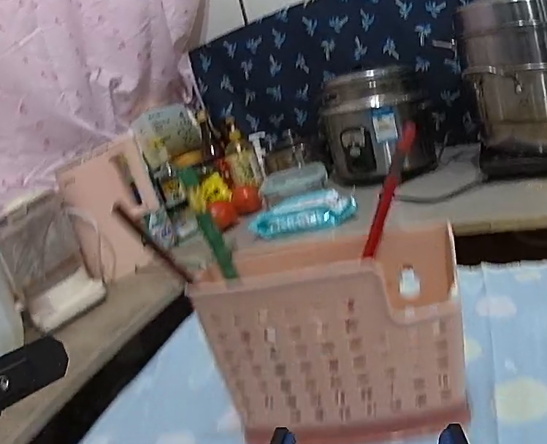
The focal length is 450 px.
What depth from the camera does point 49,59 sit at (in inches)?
37.01

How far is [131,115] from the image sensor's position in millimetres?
1257

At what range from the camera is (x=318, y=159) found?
1.22 meters

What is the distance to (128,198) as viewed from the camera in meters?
0.84

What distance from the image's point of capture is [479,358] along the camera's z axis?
0.36m

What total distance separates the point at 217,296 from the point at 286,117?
1.14 meters

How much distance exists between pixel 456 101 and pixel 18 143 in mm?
1071

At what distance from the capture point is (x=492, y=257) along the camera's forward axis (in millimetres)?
678

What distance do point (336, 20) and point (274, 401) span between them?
1.12 meters

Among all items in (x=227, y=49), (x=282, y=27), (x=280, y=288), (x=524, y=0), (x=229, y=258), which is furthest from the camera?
(x=227, y=49)

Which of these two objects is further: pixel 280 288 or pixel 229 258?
pixel 229 258

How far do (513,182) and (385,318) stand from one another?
0.64 m

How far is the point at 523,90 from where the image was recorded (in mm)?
719

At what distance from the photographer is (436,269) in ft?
1.04

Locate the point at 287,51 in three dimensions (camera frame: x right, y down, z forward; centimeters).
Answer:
(2.1, -50.6, 127.4)

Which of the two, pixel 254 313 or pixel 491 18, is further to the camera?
pixel 491 18

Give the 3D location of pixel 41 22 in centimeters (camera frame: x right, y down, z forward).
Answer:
(-57.5, -51.1, 92.3)

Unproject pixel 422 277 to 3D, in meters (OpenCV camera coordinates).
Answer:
(0.111, 0.040, 0.324)

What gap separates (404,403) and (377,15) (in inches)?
43.17

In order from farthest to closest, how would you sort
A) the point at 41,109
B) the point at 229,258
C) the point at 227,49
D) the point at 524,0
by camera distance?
the point at 227,49 → the point at 41,109 → the point at 524,0 → the point at 229,258

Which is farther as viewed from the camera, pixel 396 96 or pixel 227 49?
pixel 227 49

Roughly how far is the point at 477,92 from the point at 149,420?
801mm

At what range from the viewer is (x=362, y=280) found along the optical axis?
0.27 metres
